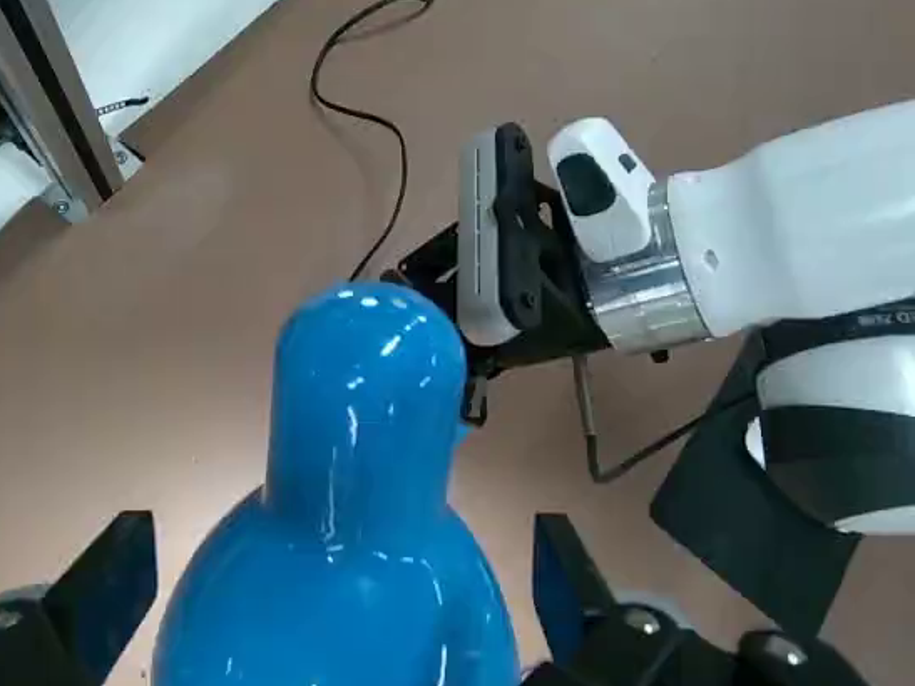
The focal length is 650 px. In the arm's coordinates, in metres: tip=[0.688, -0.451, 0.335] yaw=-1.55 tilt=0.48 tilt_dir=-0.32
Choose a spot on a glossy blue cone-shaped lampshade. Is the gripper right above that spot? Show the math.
Glossy blue cone-shaped lampshade: at (347, 573)
Spot straight below the gripper: (342, 522)
Gap right in the picture ≈ 0.002 m
Gap up in the picture ≈ -0.013 m
Picture right, in the arm's axes = (cos(yaw), sin(yaw)) = (cos(-1.55), sin(-1.55)) = (0.021, -1.000)
Picture up, in the arm's axes = (-sin(yaw), cos(yaw)) = (1.000, 0.021)
Move = gap right × picture right + gap up × picture up = 0.002 × (0.021, -1.000) + (-0.013) × (1.000, 0.021) = (-0.013, -0.002) m
Goal = tip + move = (0.688, -0.451) + (-0.013, -0.002) = (0.675, -0.453) m
Length of the move = √((-0.013)² + (-0.002)²) = 0.013 m
Lined up (within 0.02 m)? 0.013 < 0.02, so yes
